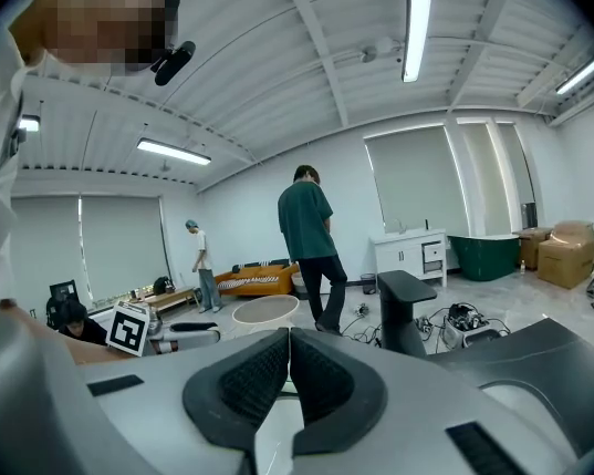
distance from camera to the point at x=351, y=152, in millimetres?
2675 millimetres from the camera.
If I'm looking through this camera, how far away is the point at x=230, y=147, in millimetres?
About 2608 millimetres.
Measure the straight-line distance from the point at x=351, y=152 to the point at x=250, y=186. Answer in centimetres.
Approximately 211.8 centimetres.
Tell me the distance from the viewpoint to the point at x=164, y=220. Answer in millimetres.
3163 millimetres from the camera.
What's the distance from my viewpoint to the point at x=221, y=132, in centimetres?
Estimated at 227.7 centimetres.
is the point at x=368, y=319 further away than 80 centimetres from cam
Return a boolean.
true
